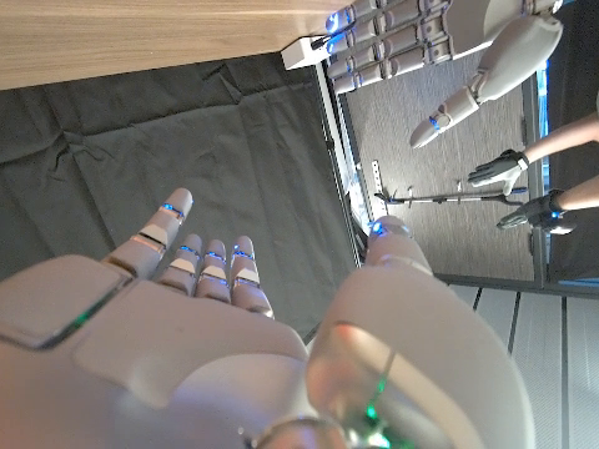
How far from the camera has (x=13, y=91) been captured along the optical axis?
1.278 ft

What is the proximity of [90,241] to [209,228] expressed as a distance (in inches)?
10.04

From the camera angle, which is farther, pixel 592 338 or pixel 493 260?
pixel 493 260

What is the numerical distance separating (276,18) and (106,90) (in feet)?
1.108

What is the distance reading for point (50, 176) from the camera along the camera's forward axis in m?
0.434

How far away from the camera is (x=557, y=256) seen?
166.6 centimetres

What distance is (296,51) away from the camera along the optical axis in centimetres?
70.8

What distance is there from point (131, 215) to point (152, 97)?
23.1 cm

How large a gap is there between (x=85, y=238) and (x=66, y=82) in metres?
0.255

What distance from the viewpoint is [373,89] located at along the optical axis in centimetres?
181.4

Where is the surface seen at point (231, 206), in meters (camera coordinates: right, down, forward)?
(-0.184, -0.044, 0.721)

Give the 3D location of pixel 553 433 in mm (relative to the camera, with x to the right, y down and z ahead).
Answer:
(983, 758, 1187)

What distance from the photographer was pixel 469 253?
1.871 m

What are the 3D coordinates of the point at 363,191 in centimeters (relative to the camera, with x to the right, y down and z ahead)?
(45.8, -22.3, 209.9)

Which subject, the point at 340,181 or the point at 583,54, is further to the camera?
the point at 583,54

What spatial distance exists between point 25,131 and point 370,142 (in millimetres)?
1833

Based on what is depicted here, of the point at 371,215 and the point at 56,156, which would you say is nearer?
the point at 56,156

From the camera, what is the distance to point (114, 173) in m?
0.511

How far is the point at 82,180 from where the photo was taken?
0.471m

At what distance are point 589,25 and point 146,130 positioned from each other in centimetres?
181.5

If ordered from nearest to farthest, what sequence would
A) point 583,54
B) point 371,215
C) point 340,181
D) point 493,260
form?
point 340,181 < point 583,54 < point 493,260 < point 371,215

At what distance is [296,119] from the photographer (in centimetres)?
87.4

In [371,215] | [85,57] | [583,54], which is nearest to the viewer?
[85,57]
